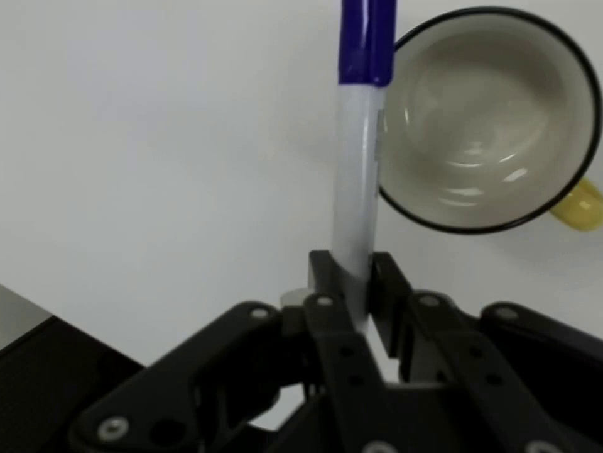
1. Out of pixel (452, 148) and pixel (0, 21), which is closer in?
pixel (452, 148)
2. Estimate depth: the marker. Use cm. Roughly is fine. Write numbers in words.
fifteen centimetres
